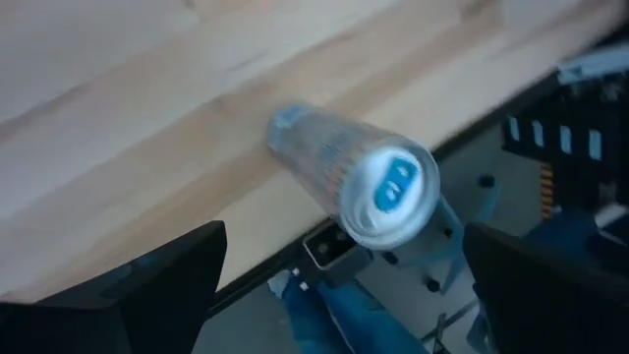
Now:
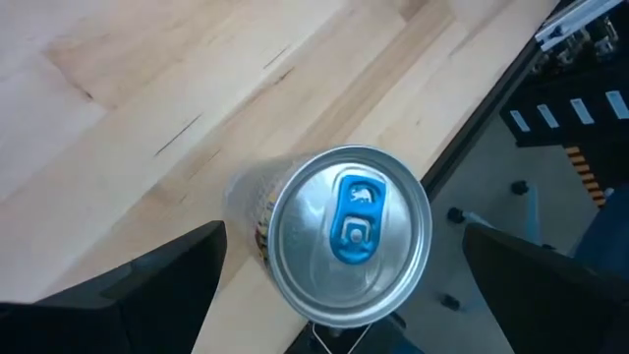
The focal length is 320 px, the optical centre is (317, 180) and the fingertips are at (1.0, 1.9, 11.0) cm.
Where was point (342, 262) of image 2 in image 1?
[376, 208]
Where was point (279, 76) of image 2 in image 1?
[341, 37]
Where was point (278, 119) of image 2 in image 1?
[328, 74]
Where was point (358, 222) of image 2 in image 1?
[394, 188]
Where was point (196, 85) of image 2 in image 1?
[272, 22]
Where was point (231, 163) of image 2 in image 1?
[280, 99]
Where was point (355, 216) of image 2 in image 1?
[390, 185]
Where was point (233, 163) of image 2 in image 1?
[281, 99]
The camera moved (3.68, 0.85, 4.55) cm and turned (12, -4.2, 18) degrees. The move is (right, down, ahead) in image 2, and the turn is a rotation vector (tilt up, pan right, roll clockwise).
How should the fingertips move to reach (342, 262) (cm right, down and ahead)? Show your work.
Same point in image 1: (376, 208)
Lens distortion: small
Without the rotation = (376, 208) rotated by (-12, 4.2, -18) degrees = (420, 253)
Disparity in x = 420 - 342 = 78 px
Pixels from centre = 420 - 317 = 103 px
Depth = (focal length · move right - pixels from centre · move ahead) / disparity = (320 · 3.68 - 103 · 4.55) / 78 = (1177.6 - 468.65) / 78 = 708.95 / 78 = 9.1 cm
Right of the camera = (x - centre x) · depth / focal length = (342 - 317) · 9.1 / 320 = 0.7 cm
Down from the camera = (y - centre y) · depth / focal length = (262 - 180) · 9.1 / 320 = 2.3 cm
From the fingertips = (right, down, depth) - fingertips = (0.7, 2.3, 9.1) - (1.0, 1.9, 11.0) = (-0.3, 0.4, -1.9) cm
Between the fingers? yes
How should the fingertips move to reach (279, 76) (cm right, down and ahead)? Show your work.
Same point in image 1: (341, 37)
Lens distortion: small
Without the rotation = (341, 37) rotated by (-12, 4.2, -18) degrees = (329, 106)
Disparity in x = 329 - 279 = 50 px
Pixels from centre = 329 - 317 = 12 px
Depth = (focal length · move right - pixels from centre · move ahead) / disparity = (320 · 3.68 - 12 · 4.55) / 50 = (1177.6 - 54.6) / 50 = 1123 / 50 = 22.5 cm
Right of the camera = (x - centre x) · depth / focal length = (279 - 317) · 22.5 / 320 = -2.7 cm
Down from the camera = (y - centre y) · depth / focal length = (76 - 180) · 22.5 / 320 = -7.3 cm
From the fingertips = (right, down, depth) - fingertips = (-2.7, -7.3, 22.5) - (1.0, 1.9, 11.0) = (-3.7, -9.2, 11.5) cm
Between the fingers? no
